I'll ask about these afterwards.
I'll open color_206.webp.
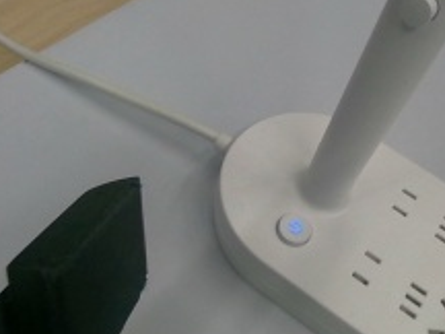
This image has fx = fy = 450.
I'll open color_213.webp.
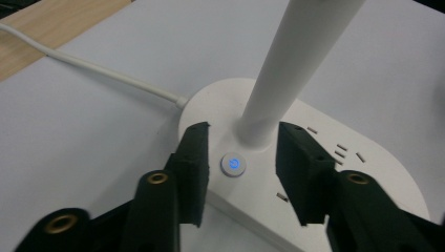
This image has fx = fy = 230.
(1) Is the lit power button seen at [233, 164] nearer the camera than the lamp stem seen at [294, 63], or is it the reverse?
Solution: lamp stem
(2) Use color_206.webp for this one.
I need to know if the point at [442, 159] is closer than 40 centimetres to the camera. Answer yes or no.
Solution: Yes
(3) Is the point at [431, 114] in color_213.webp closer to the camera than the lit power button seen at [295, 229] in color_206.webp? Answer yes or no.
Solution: No
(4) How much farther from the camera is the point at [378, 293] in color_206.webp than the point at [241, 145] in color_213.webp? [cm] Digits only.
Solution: 3.6
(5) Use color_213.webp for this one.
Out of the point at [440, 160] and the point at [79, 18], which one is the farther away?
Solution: point at [79, 18]
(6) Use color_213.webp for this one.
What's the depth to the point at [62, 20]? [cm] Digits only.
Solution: 25.3
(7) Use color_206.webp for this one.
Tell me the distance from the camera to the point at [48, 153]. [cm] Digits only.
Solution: 24.6
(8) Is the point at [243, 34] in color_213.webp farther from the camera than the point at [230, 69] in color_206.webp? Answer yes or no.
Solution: No
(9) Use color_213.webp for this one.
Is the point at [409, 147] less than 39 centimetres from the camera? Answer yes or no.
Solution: Yes
